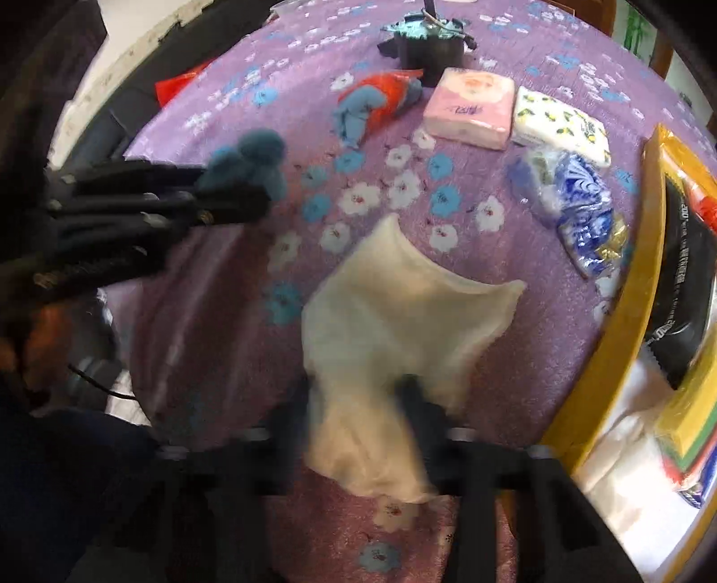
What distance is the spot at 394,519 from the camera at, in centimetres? 10.4 centimeters.
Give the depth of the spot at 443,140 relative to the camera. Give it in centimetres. 15.0 centimeters.
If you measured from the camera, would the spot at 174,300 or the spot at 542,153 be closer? The spot at 542,153.
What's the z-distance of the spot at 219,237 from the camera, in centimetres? 17.5 centimeters.
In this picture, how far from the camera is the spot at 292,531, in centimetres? 11.3 centimeters.
